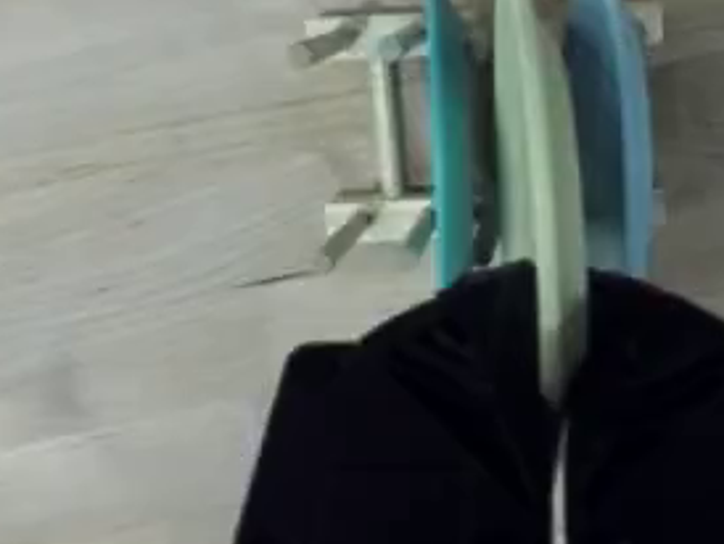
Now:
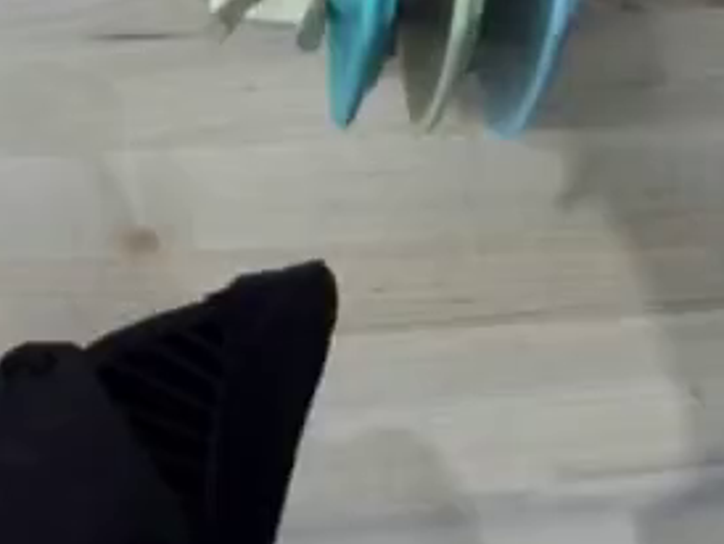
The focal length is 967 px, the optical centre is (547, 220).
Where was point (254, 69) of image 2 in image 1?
[389, 291]
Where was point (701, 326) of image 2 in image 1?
out of view
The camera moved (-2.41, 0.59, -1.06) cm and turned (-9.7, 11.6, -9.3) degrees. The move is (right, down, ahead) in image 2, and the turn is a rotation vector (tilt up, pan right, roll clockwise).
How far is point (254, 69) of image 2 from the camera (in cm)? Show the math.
Same point in image 1: (389, 291)
Lens distortion: small
Corrected for the turn = (389, 291) rotated by (9.7, -11.6, 9.3) degrees = (181, 82)
Disparity in x = 181 - 254 = -73 px
Pixels from centre = 181 - 547 = -366 px
Depth = (focal length * move right - pixels from centre * move ahead) / disparity = (967 * (-2.41) - (-366) * (-1.06)) / (-73) = (-2330.47 - 387.96) / (-73) = -2718.43 / (-73) = 37.2 cm
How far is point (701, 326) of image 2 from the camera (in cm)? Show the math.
Same point in image 1: out of view, so can't triangulate
Depth ≈ 43.7 cm
